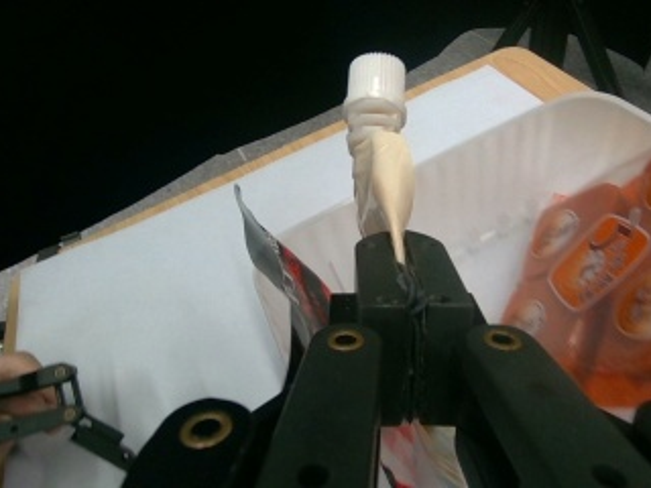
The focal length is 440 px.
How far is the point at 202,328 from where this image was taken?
33.6 centimetres

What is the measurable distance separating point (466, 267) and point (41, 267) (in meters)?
0.382

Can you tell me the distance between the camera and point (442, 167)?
0.846 ft

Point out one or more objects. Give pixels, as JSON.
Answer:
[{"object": "tube", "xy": [379, 153]}]

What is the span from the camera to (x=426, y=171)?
0.834ft

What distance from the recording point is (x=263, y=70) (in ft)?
3.477

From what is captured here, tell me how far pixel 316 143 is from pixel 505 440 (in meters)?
0.405

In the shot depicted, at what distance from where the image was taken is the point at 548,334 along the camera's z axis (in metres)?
0.211

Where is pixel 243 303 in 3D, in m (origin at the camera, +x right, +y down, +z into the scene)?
(-0.062, 0.045, 0.340)

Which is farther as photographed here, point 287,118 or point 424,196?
point 287,118

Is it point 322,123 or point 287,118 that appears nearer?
point 287,118

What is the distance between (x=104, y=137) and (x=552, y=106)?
891 millimetres

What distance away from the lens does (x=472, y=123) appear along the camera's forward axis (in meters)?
0.403

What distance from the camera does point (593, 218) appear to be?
235 mm

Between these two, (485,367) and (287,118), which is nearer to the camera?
(485,367)

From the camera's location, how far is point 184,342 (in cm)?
33.3

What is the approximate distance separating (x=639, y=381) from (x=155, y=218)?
0.395 metres

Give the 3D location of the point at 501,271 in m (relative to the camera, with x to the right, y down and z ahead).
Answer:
(0.122, 0.019, 0.299)
